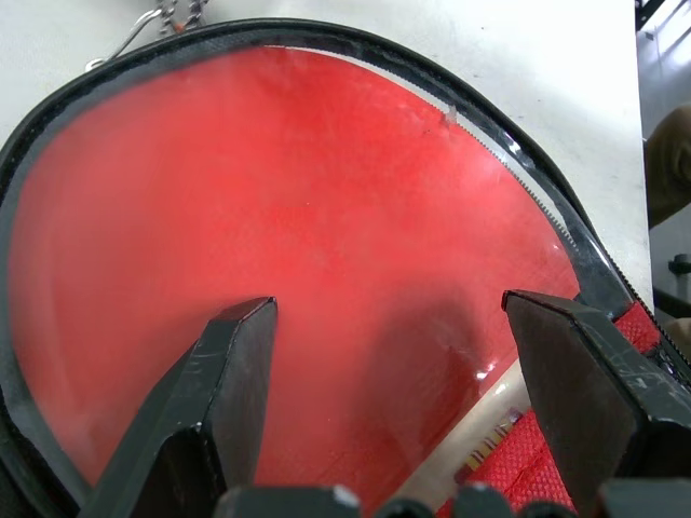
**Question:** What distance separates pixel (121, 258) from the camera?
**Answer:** 10.4 cm

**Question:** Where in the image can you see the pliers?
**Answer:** I don't see the pliers anywhere in the frame.

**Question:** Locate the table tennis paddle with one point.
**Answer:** (293, 215)

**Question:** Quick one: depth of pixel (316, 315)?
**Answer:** 11.1 cm

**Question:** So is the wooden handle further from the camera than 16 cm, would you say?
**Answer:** nope

